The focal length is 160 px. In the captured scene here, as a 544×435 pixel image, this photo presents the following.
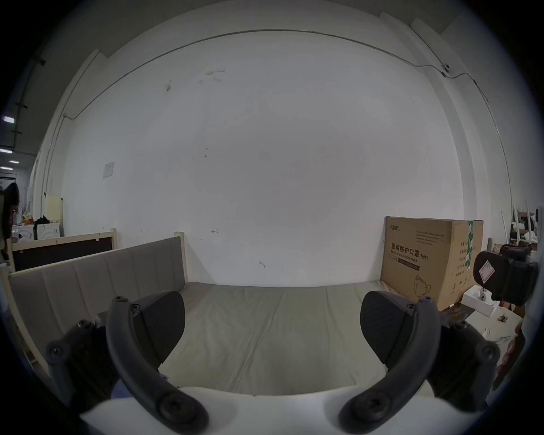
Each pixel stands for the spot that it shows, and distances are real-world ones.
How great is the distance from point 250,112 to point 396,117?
130.6cm

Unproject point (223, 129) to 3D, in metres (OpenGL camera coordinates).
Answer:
(-0.369, 0.667, -1.058)

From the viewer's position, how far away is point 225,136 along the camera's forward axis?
1.06 metres

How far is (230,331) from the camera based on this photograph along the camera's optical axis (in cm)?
57.7

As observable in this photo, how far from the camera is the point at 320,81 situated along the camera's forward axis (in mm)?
1015

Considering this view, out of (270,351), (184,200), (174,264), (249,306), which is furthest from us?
(184,200)

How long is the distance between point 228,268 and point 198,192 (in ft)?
1.93

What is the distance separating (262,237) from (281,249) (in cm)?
15.1

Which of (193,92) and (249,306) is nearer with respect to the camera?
(249,306)

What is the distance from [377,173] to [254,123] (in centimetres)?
99.3

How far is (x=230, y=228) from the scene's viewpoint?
1.08 meters

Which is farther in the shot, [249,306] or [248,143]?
[248,143]

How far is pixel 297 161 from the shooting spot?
1051mm

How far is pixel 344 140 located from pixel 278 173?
22.40 inches

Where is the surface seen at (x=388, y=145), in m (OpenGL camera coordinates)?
(0.946, 0.598, -1.011)

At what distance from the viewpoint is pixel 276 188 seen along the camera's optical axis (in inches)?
41.80

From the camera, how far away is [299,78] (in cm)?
102.2

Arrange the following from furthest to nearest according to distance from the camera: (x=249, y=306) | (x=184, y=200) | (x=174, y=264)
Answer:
(x=184, y=200) > (x=174, y=264) > (x=249, y=306)

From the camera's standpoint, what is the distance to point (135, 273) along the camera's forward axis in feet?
1.85

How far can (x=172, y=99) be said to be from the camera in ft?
3.42

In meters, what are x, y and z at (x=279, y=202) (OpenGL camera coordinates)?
(0.048, 0.103, -1.064)

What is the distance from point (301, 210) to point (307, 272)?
0.43 metres
